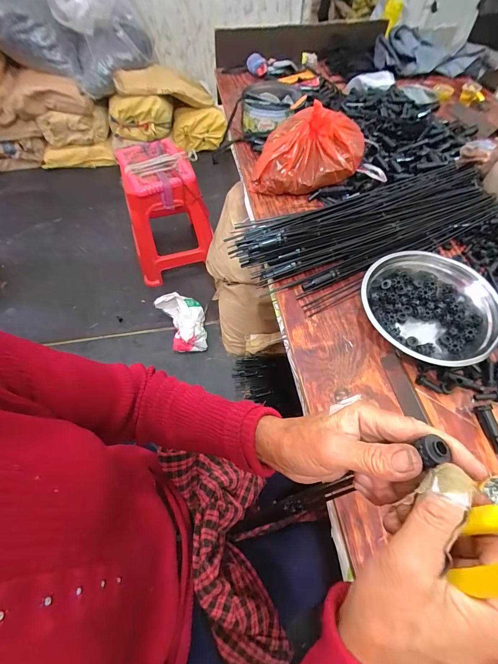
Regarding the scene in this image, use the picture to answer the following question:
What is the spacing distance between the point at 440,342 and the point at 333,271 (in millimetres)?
224

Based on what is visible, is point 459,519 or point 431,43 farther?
point 431,43

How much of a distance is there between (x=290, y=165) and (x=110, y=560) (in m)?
0.789

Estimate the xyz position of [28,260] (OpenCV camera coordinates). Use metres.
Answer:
(-1.214, -0.393, 1.695)

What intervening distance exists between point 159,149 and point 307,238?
107.8 centimetres

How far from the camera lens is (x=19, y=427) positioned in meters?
0.211

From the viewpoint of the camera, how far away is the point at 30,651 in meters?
0.171

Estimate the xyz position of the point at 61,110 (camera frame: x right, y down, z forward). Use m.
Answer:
(-1.136, -1.345, 1.870)

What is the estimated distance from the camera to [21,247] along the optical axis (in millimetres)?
1715

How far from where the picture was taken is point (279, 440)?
0.259 metres

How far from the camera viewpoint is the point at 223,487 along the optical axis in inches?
18.86

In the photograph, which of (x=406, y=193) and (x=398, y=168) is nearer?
(x=406, y=193)

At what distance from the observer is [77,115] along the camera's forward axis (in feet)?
6.232

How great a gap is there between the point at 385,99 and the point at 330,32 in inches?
21.53

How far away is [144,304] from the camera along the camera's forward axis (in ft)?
4.920

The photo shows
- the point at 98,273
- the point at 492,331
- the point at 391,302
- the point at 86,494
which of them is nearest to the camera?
the point at 86,494

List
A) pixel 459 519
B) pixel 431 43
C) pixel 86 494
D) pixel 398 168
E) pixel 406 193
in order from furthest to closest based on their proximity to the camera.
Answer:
1. pixel 431 43
2. pixel 398 168
3. pixel 406 193
4. pixel 86 494
5. pixel 459 519

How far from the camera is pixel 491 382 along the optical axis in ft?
1.593

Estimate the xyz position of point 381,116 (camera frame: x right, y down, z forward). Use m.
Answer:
(0.386, -0.629, 0.900)

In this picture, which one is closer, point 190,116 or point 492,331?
point 492,331

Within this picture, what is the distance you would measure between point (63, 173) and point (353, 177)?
2.064 metres

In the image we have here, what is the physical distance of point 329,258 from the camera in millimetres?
612

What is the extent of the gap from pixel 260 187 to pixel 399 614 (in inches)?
30.41
